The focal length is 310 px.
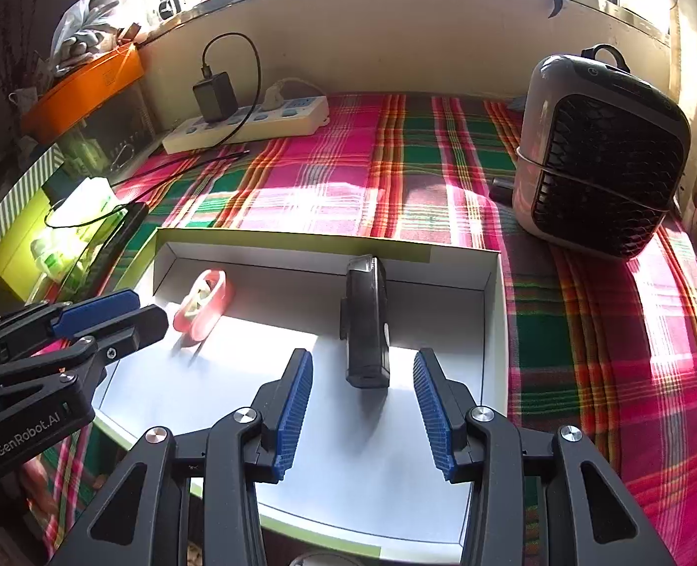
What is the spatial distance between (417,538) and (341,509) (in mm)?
38

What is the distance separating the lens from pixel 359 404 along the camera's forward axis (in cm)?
14.5

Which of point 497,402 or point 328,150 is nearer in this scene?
point 497,402

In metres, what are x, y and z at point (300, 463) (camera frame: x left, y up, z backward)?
(0.024, -0.088, -0.130)

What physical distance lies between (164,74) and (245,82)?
179 millimetres

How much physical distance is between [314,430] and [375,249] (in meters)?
0.10

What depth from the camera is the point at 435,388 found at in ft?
0.29

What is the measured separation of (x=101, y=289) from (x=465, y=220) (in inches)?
13.22

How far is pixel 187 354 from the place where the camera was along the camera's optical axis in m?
0.17

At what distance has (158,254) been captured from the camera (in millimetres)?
210

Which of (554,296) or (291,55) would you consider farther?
(291,55)

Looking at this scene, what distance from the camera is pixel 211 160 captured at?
31.6 cm

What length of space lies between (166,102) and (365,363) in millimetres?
607

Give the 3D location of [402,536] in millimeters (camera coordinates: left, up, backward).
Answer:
(-23, -115, -102)

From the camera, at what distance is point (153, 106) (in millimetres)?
433

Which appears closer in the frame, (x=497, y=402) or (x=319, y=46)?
(x=497, y=402)

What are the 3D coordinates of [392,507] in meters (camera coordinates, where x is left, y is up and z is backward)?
(-0.019, -0.103, -0.112)

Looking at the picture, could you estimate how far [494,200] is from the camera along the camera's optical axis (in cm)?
22.5

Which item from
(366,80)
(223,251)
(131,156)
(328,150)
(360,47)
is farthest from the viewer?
(131,156)

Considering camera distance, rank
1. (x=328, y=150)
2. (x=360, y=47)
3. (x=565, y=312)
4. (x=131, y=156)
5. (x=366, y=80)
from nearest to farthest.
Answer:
1. (x=565, y=312)
2. (x=328, y=150)
3. (x=360, y=47)
4. (x=366, y=80)
5. (x=131, y=156)

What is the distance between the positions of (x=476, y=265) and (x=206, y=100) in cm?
39.7

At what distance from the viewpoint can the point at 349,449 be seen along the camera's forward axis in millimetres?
132

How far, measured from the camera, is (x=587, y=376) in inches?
5.11
